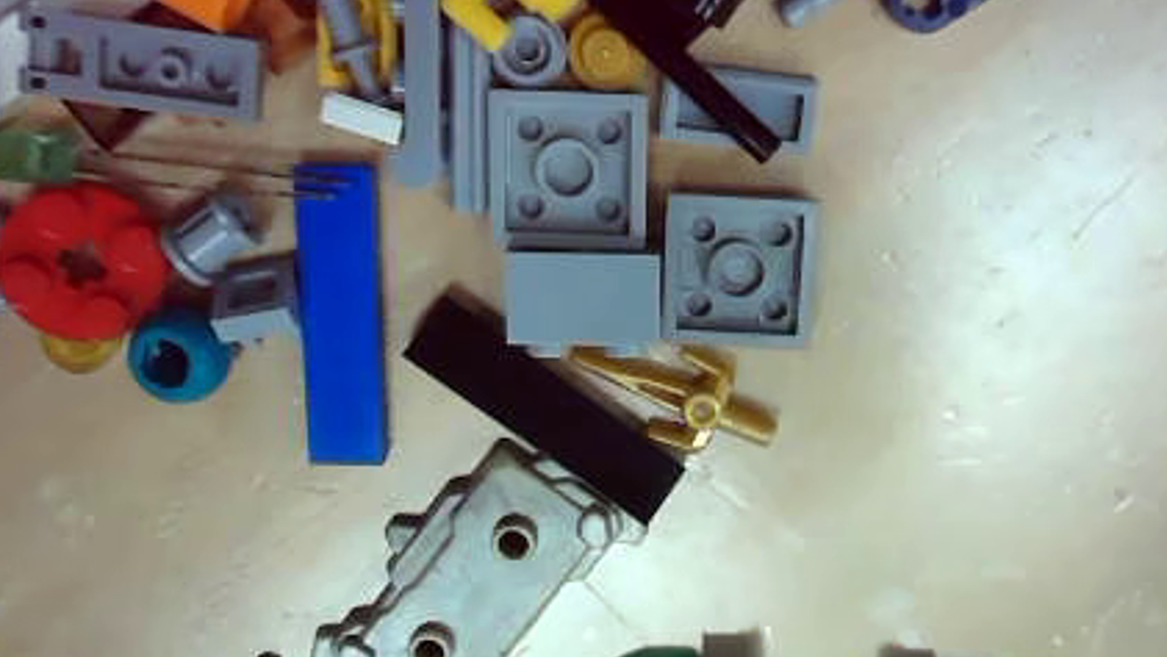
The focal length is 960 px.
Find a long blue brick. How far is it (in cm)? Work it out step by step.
Location: (336, 192)
Opposite edges: (335, 163), (348, 462)
Size in the image = √((348 - 335)² + (462 - 163)²) = 299 px
True size ≈ 5.0 cm
Distance = focal length · true size / size in the image = 960 · 5.0 / 299 = 16.1 cm
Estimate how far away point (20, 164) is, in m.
0.156
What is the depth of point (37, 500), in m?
0.175
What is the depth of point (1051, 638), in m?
0.179
